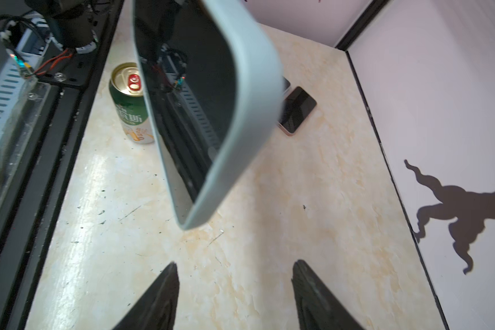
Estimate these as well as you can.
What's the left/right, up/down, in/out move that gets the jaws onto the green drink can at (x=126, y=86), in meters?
Left 0.144m / up 0.062m / forward 0.200m

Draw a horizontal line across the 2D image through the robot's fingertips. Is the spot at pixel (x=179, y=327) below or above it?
Below

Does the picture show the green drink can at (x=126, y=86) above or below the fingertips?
Above

